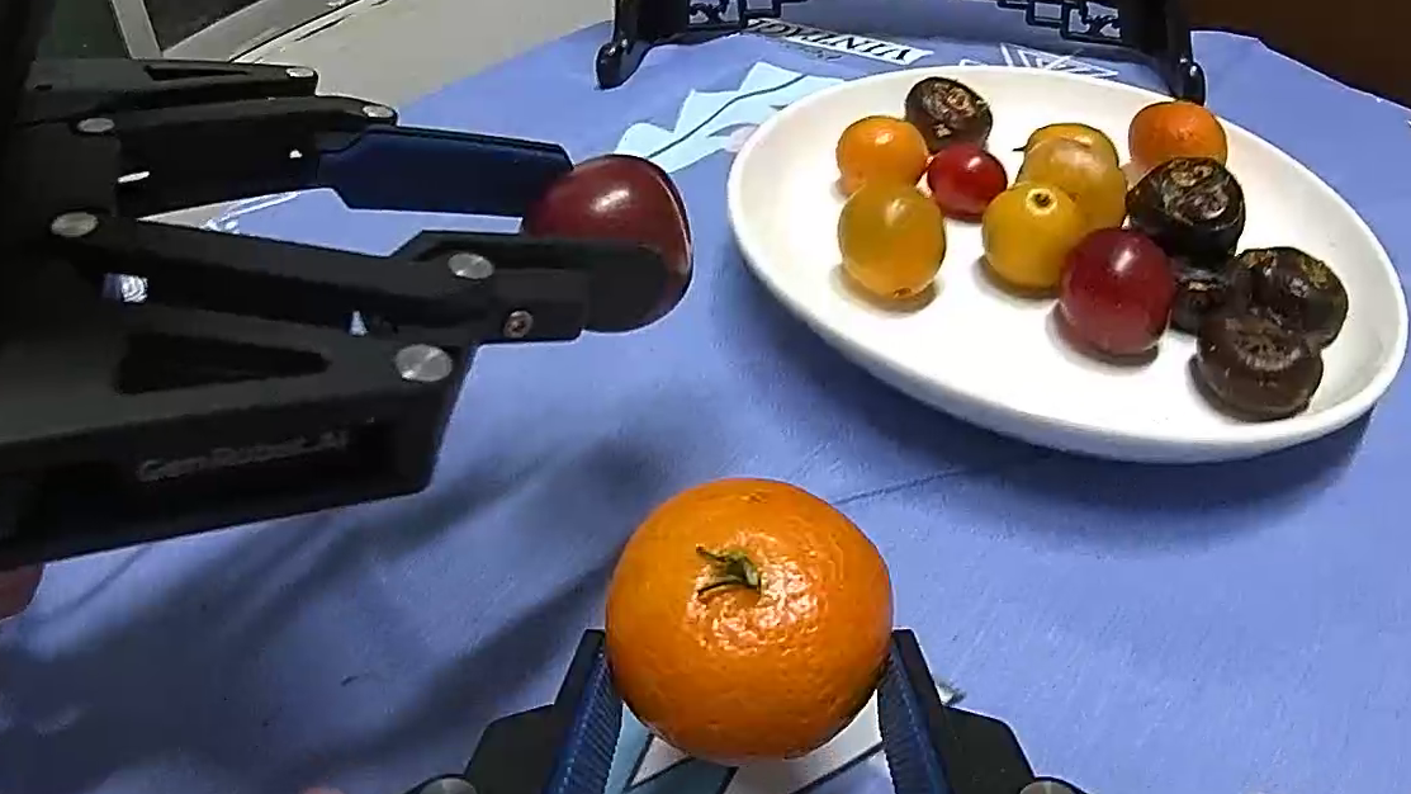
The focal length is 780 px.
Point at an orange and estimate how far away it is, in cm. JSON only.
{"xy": [749, 606], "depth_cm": 10.0}
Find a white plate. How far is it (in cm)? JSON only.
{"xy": [983, 354], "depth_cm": 23.2}
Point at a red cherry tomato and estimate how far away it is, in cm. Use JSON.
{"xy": [1116, 291], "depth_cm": 20.8}
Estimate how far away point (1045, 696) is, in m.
0.163
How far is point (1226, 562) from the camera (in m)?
0.179
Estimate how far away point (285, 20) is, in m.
1.001
